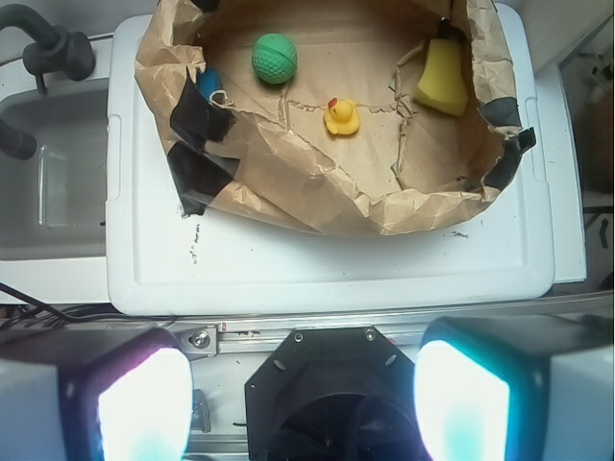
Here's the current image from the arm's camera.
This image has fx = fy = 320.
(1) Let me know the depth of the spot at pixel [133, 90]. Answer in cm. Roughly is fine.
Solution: Its depth is about 29 cm.
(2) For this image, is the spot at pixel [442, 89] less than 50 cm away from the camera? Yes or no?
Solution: yes
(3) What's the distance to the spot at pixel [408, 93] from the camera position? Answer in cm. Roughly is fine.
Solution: I'd estimate 28 cm.
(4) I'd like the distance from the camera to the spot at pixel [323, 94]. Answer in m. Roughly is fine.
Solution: Roughly 0.29 m from the viewpoint.
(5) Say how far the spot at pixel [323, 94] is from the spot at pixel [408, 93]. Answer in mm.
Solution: Estimated: 78 mm.
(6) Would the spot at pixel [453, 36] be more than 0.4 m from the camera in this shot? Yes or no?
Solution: no
